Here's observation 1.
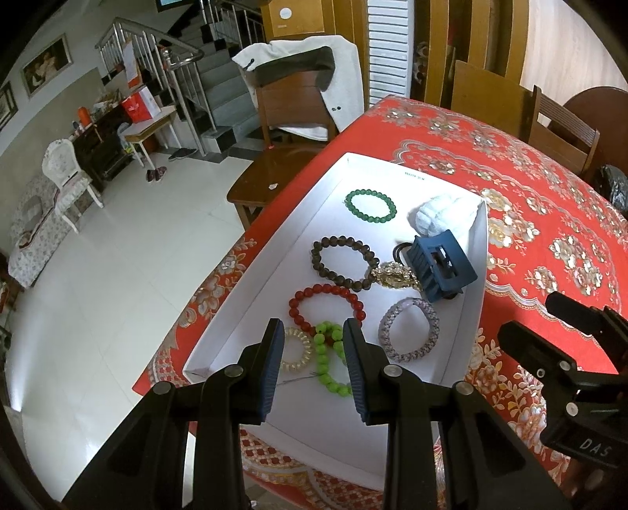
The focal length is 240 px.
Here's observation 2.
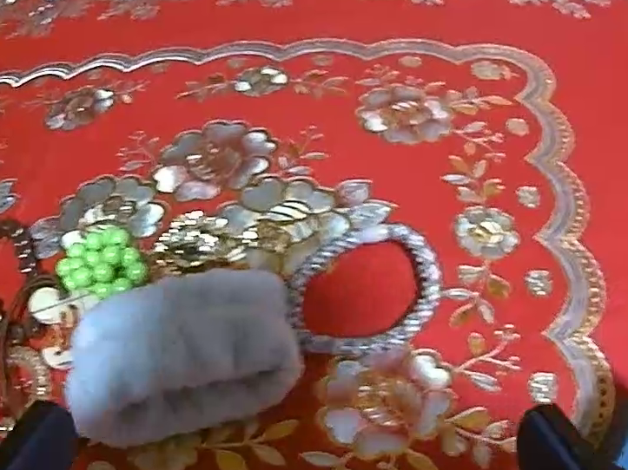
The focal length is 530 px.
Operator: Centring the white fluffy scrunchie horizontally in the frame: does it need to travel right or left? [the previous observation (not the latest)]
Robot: Left.
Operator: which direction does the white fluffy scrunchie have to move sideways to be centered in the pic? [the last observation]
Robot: Right.
